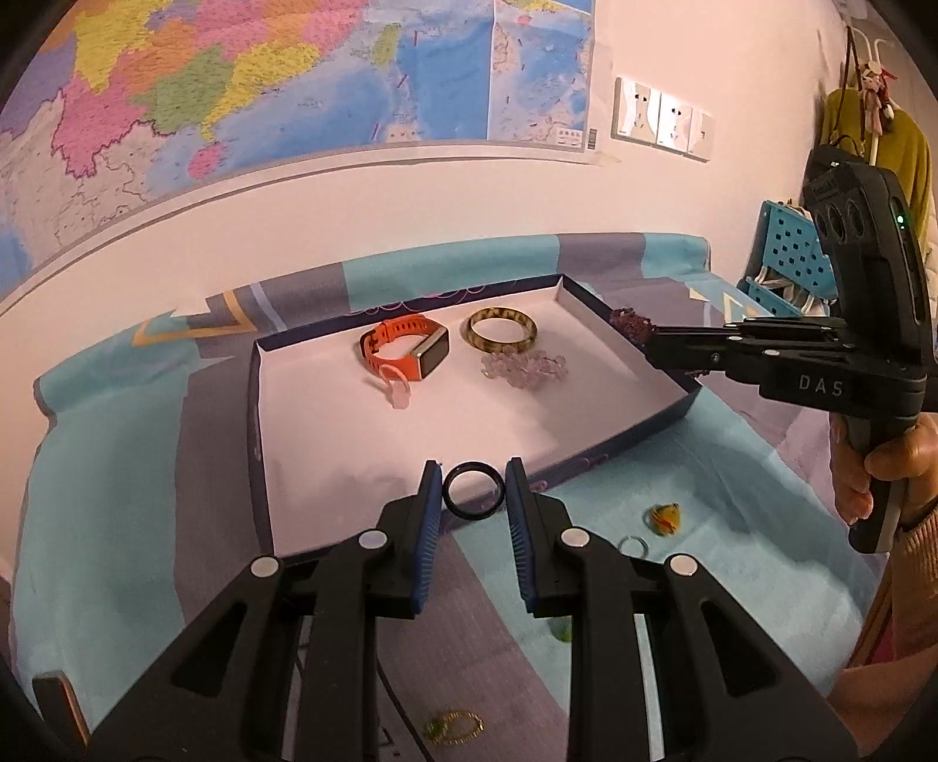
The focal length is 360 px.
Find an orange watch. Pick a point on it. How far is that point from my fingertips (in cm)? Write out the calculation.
Where the fingertips would meet: at (470, 472), depth ≈ 13.1 cm
Orange watch: at (431, 350), depth ≈ 26.0 cm
Ahead = object depth - fingertip depth = 26.0 - 13.1 = 12.9 cm
Right of the fingertips ≈ -2.8 cm
Down from the fingertips ≈ -5.5 cm
Distance = sqrt(ahead^2 + right^2 + down^2) = sqrt(12.9^2 + (-2.8)^2 + (-5.5)^2) = 14.3 cm
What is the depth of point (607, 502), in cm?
19.5
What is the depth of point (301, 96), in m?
0.213
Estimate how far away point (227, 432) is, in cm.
21.3
